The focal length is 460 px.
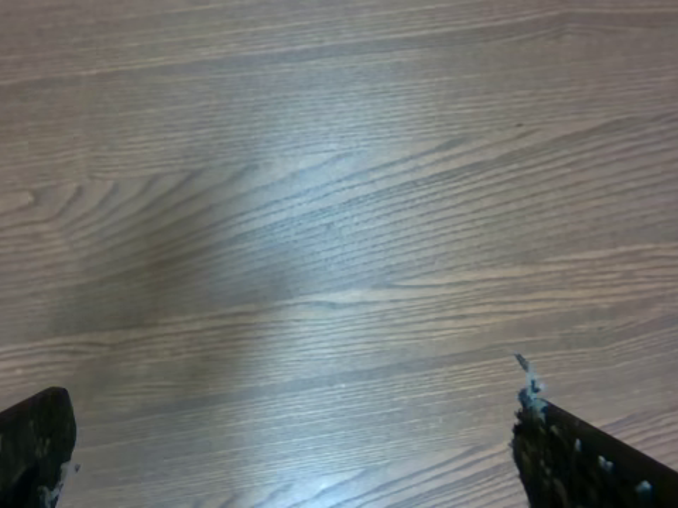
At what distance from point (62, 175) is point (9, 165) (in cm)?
4.3

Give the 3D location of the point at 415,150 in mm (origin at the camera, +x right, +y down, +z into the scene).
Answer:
(67, -92, 415)

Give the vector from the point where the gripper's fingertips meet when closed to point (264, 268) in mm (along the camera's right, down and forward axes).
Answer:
(-56, -21, 299)

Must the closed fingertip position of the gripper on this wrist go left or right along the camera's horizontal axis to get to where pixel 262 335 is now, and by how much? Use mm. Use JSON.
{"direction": "left", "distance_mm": 59}

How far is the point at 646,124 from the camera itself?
17.92 inches

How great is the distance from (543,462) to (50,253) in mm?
390

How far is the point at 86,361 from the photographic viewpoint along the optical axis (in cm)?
36.8

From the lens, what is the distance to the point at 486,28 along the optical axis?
1.387 ft

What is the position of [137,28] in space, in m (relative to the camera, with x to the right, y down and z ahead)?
(-0.167, -0.187, 0.367)

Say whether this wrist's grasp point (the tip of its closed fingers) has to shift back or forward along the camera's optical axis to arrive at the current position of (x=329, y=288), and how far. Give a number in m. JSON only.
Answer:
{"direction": "forward", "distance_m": 0.311}

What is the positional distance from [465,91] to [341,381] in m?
0.283

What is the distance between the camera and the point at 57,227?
0.360m

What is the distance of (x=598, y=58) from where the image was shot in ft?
1.455

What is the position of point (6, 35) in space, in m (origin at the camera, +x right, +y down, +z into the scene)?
(-0.269, -0.177, 0.347)

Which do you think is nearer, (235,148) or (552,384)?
(235,148)

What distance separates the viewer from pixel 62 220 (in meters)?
0.361

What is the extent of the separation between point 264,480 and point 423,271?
23.4 centimetres

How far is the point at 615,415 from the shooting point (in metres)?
0.463

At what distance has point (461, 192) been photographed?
42.4 cm

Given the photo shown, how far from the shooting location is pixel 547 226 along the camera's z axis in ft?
1.448

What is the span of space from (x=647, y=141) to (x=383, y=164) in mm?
258

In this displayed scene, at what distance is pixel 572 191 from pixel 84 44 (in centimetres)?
44.9

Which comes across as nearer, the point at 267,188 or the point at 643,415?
the point at 267,188

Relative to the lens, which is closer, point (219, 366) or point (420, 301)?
point (219, 366)

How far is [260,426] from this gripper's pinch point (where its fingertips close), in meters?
0.332
